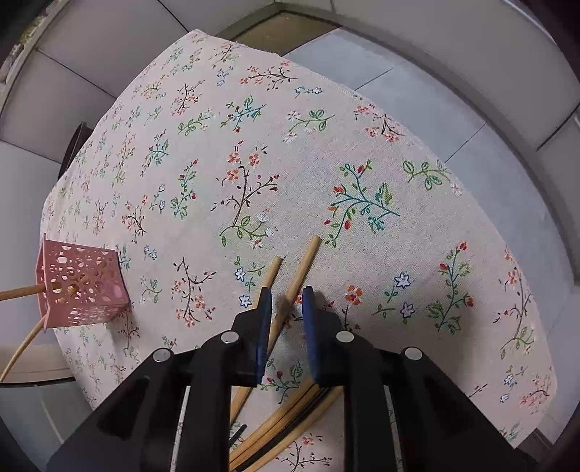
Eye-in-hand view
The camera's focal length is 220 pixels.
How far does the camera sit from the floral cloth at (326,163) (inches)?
about 5.4 inches
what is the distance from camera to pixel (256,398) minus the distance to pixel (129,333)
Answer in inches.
about -2.0 inches
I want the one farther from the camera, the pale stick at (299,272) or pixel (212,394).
the pale stick at (299,272)
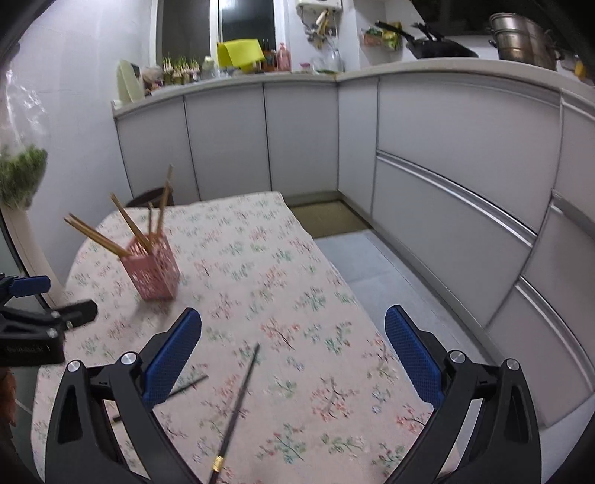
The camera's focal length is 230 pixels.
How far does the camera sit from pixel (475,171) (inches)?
about 17.0 inches
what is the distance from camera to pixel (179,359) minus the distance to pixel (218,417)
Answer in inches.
about -4.5 inches
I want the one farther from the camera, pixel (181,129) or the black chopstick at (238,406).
pixel (181,129)
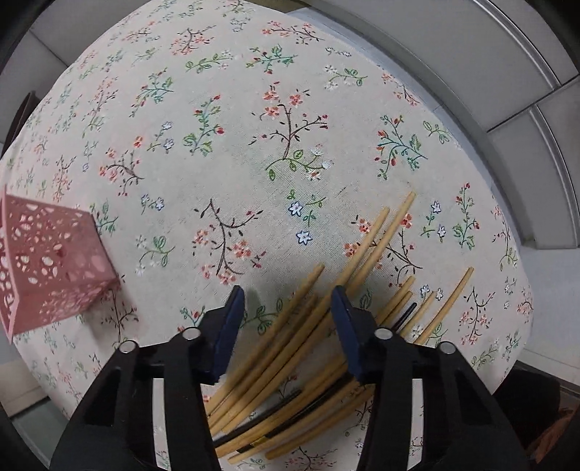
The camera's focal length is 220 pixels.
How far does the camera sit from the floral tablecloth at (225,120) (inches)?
about 5.5 inches
